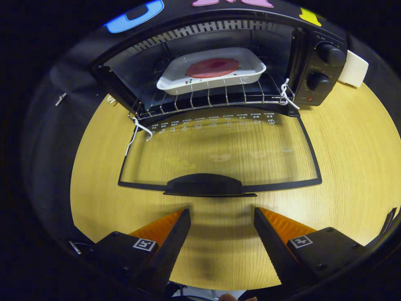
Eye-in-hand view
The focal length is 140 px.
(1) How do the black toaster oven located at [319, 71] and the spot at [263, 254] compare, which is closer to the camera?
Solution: The black toaster oven located at [319, 71]
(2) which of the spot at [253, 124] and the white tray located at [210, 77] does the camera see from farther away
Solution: The spot at [253, 124]
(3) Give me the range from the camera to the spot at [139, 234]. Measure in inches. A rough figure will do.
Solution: 3 inches
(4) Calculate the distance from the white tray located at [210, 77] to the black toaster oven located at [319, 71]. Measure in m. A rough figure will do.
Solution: 0.15 metres
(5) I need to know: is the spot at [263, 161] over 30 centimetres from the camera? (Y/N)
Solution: N
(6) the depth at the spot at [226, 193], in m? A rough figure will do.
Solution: 0.16 metres
